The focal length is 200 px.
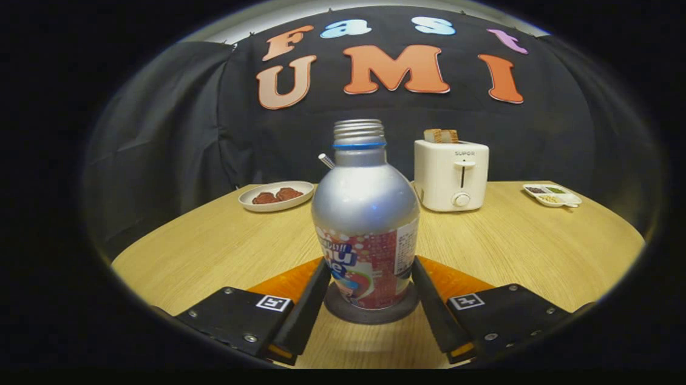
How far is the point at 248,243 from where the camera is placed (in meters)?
0.325

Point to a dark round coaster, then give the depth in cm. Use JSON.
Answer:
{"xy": [371, 313], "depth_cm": 13.1}

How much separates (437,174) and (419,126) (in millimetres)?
384

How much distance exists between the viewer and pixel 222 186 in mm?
899

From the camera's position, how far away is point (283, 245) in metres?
0.313

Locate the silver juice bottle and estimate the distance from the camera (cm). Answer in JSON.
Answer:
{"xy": [366, 220], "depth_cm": 9.7}

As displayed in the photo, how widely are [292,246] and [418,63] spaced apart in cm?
75.7

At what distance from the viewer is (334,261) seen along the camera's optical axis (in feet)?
0.382

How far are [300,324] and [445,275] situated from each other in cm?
8.8

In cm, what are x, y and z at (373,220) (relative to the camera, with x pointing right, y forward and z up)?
(1.5, 9.7, -1.6)

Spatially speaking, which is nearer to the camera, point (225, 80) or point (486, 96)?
point (486, 96)

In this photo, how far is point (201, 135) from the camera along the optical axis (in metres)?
0.768

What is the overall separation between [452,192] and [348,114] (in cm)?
52.9

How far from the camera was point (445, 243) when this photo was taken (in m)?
0.256

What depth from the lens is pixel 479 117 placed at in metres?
0.534

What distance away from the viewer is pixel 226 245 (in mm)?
318

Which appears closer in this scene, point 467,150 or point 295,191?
point 467,150

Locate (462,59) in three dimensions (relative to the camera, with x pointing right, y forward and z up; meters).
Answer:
(0.416, 0.461, 0.567)

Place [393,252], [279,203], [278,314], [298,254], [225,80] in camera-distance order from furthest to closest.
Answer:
1. [225,80]
2. [279,203]
3. [298,254]
4. [393,252]
5. [278,314]
